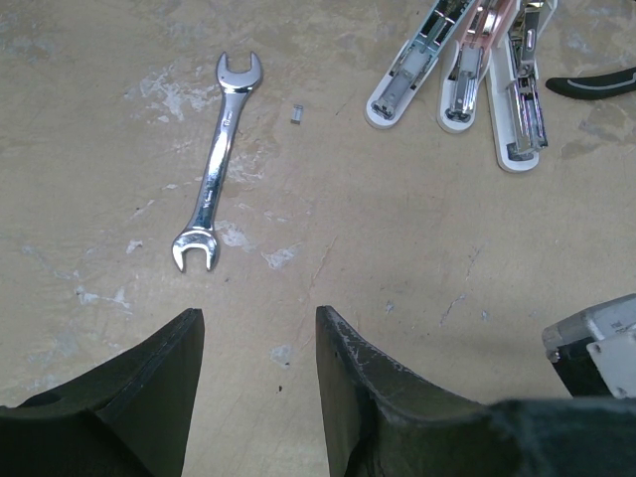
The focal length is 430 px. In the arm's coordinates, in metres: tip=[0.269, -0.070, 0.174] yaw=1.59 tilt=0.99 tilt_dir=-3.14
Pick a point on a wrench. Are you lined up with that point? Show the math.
Wrench: at (239, 83)
Where the gripper would land, going straight down: (264, 312)
Error right in the image ≈ -0.021 m
Error up in the image ≈ 0.170 m
Image right, in the arm's axes = (cos(yaw), sin(yaw)) = (cos(1.59), sin(1.59)) = (-0.019, 1.000)
Image up, in the arm's axes = (-sin(yaw), cos(yaw)) = (-1.000, -0.019)
Move = error right · image right + error up · image up = -0.021 · (-0.019, 1.000) + 0.170 · (-1.000, -0.019) = (-0.170, -0.024) m
Goal = tip + move = (0.269, -0.070) + (-0.170, -0.024) = (0.099, -0.094) m
Length of the move = √((-0.170)² + (-0.024)²) = 0.172 m
Lined up (within 0.02 m)? 0.172 ≥ 0.02, so no
